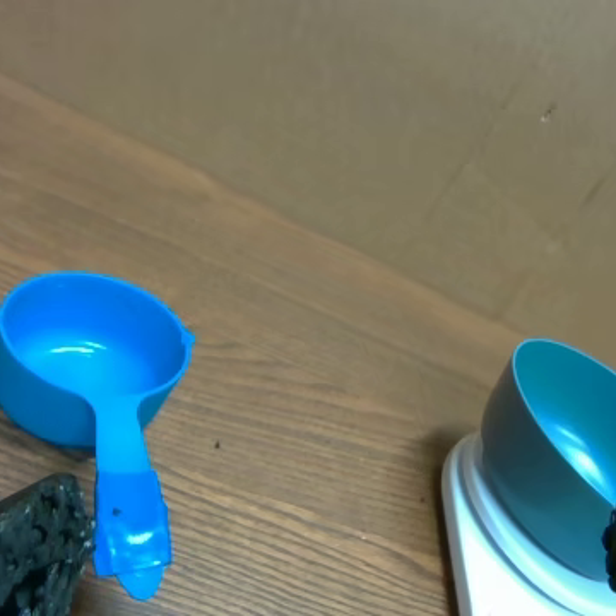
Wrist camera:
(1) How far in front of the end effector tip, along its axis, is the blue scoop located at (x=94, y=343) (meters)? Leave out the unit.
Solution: 0.192
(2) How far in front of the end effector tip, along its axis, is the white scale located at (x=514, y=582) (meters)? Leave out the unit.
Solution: 0.142
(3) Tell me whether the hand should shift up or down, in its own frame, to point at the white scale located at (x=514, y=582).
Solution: down
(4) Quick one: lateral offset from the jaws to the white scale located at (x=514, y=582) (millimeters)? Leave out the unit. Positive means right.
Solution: 87
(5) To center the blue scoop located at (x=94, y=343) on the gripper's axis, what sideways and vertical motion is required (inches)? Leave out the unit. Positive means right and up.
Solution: (-5.7, -3.1)
